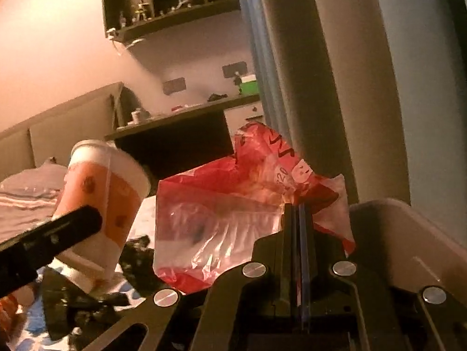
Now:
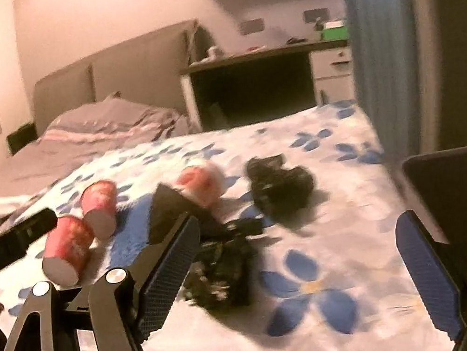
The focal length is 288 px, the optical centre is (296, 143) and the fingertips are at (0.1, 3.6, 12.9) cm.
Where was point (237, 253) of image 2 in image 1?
[101, 322]
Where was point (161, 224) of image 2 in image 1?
[49, 296]
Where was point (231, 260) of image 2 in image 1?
[94, 328]
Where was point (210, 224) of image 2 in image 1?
[84, 298]
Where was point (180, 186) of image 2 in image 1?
[61, 265]
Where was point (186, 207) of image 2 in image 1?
[65, 284]
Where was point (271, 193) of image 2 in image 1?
[133, 272]
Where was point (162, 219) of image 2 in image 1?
[51, 293]
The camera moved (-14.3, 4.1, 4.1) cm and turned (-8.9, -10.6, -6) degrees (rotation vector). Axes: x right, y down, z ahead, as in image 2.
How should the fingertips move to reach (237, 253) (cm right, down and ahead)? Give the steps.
Match in image 1: (101, 322)
Lens distortion: too large to triangulate
Depth ≈ 25.5 cm
Right of the camera ≈ -5.6 cm
Down from the camera ≈ 10.4 cm
Offset = (right, down, depth) − fingertips = (-5.6, 10.4, 25.5) − (0.1, 3.6, 12.9) = (-5.7, 6.8, 12.6) cm
Between the fingers? no
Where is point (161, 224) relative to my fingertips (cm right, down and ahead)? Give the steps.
Match in image 1: (49, 296)
Lens distortion: too large to triangulate
Depth ≈ 25.4 cm
Right of the camera ≈ -13.4 cm
Down from the camera ≈ 8.0 cm
Offset = (right, down, depth) − fingertips = (-13.4, 8.0, 25.4) − (0.1, 3.6, 12.9) = (-13.5, 4.4, 12.5) cm
Between the fingers? no
